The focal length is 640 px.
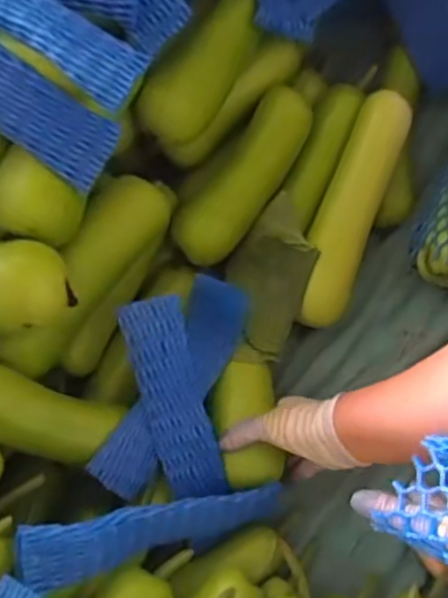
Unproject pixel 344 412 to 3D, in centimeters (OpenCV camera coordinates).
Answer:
(9.5, 9.0, 49.5)

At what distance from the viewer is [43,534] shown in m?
0.481

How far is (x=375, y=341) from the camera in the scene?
2.301 ft

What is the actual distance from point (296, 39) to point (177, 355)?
34.2cm

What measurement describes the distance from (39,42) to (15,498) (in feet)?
1.166

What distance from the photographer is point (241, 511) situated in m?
0.573

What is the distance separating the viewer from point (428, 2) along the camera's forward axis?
0.711 meters

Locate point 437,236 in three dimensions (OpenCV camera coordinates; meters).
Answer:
(0.220, -0.063, 0.664)

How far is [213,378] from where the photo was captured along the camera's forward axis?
2.010 ft

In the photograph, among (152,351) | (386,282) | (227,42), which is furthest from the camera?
(386,282)

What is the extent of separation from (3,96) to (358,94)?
1.228 ft

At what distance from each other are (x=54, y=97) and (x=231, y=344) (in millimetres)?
258

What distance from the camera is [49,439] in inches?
21.85

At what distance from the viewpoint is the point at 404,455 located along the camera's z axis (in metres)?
0.478

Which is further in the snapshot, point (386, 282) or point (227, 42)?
point (386, 282)

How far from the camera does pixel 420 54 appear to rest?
74.3 cm

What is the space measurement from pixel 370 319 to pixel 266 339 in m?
0.131

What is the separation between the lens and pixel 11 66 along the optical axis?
51.0 centimetres

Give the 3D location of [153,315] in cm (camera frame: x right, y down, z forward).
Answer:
(-6.2, 1.7, 58.2)

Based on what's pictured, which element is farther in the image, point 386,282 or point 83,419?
point 386,282

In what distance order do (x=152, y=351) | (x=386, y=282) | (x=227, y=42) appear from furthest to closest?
(x=386, y=282), (x=227, y=42), (x=152, y=351)

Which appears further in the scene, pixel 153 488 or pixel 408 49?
pixel 408 49

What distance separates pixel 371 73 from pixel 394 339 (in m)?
0.286
